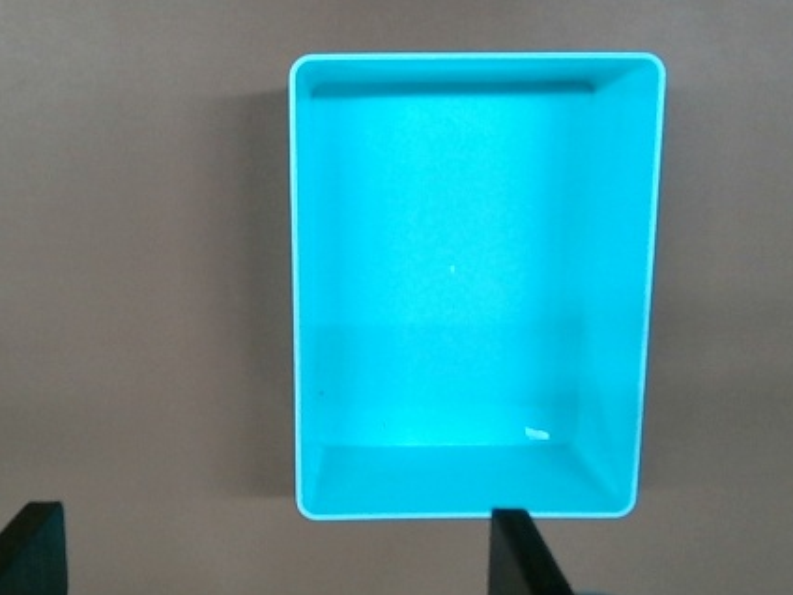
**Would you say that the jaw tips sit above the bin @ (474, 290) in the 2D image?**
No.

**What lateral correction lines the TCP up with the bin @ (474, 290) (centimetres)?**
My estimate is 12.7 centimetres to the right.

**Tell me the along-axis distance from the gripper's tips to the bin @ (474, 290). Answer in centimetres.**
41.1 centimetres from the fingertips.

